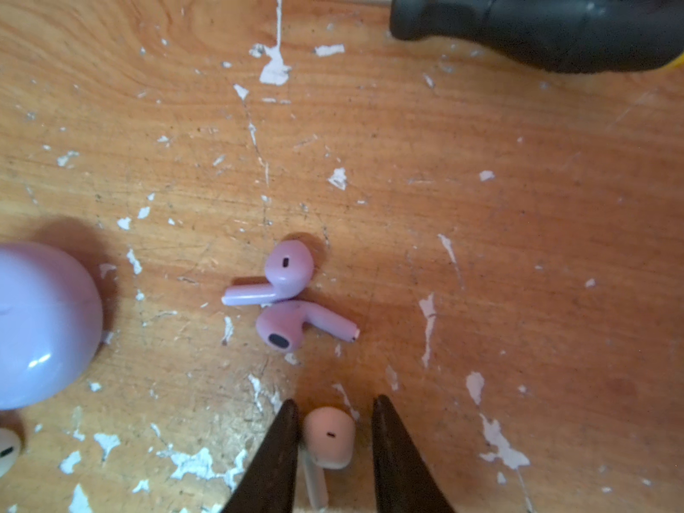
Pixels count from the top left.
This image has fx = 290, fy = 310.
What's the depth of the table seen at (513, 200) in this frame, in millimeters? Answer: About 98 mm.
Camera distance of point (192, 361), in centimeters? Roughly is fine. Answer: Depth: 10 cm.
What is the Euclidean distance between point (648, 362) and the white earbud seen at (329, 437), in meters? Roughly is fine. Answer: They're about 0.11 m apart.
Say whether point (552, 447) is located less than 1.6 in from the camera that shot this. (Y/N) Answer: N.
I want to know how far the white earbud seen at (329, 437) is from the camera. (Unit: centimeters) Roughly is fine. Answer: It's 9 cm away.
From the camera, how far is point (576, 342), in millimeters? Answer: Approximately 97 mm.
